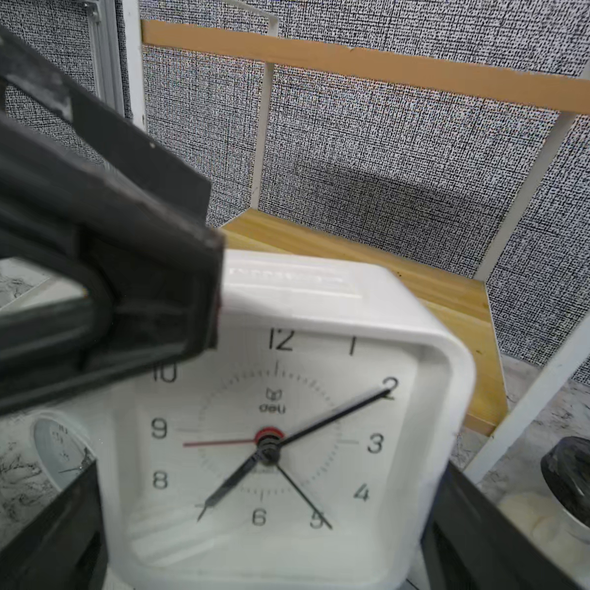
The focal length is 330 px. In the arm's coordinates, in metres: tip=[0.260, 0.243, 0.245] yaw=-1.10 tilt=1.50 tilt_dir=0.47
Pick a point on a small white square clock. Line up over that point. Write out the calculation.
Small white square clock: pixel (340, 410)
Spot straight below the gripper: (266, 474)
Error right in the image ≈ 0.016 m
Error up in the image ≈ -0.002 m
Image right, in the arm's axes = (cos(yaw), sin(yaw)) = (cos(-1.10), sin(-1.10)) = (0.454, -0.891)
Image up, in the arm's axes = (-sin(yaw), cos(yaw)) = (0.891, 0.454)
Move = error right * image right + error up * image up = 0.016 * (0.454, -0.891) + (-0.002) * (0.891, 0.454) = (0.005, -0.015) m
Target = tip + move = (0.260, 0.243) + (0.005, -0.015) = (0.265, 0.228) m
Distance to move = sqrt(0.005^2 + (-0.015)^2) = 0.016 m
Lined up already (within 0.02 m)? 0.016 < 0.02, so yes
